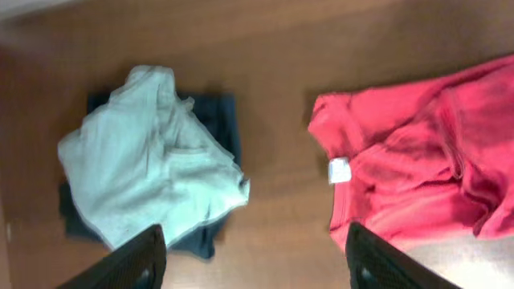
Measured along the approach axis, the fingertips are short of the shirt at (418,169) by 235mm.
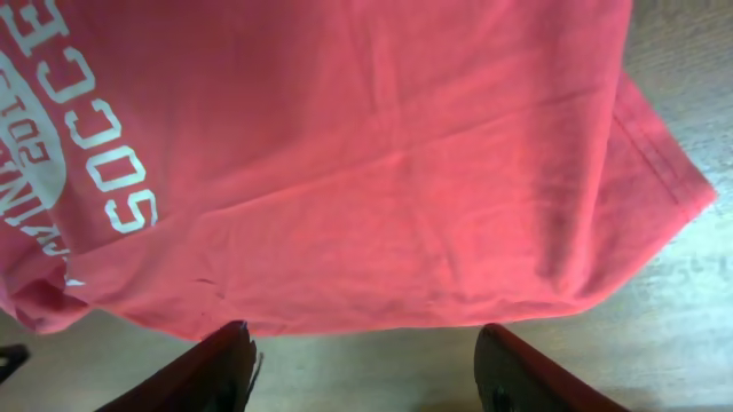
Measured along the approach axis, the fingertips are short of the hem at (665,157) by 109mm.
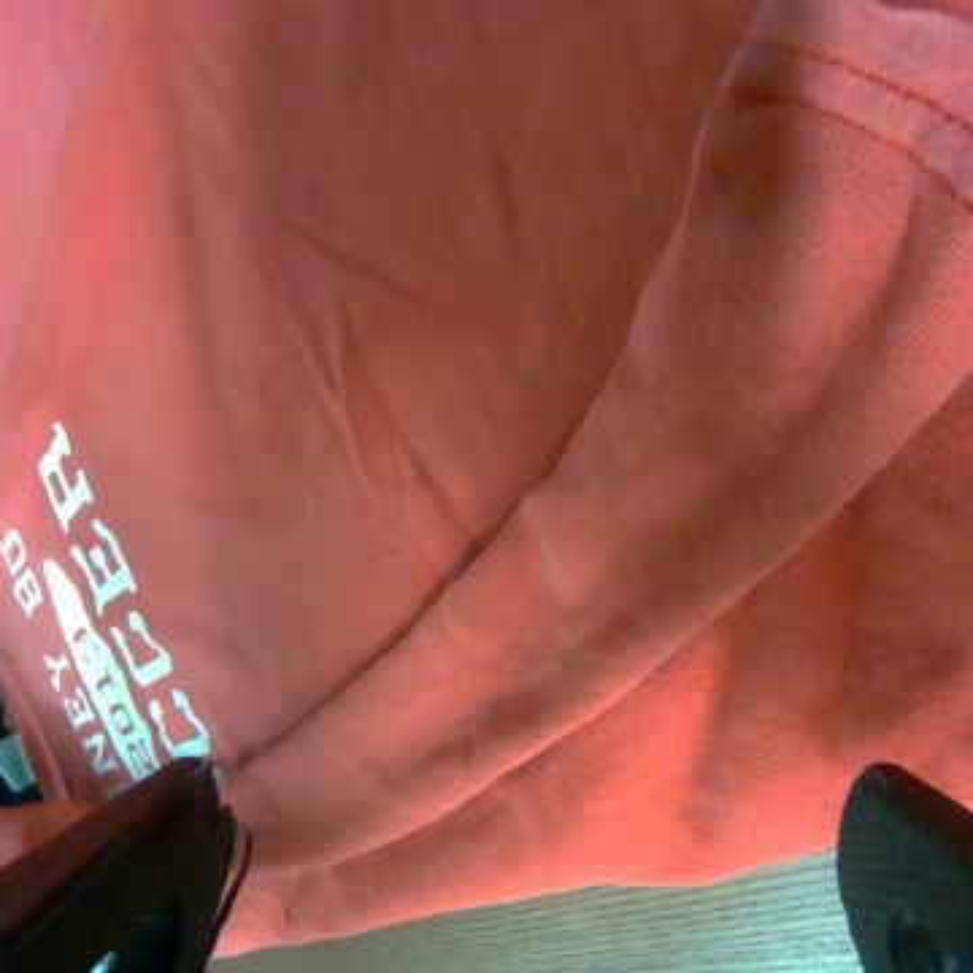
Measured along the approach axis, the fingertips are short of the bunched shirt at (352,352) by 132mm.
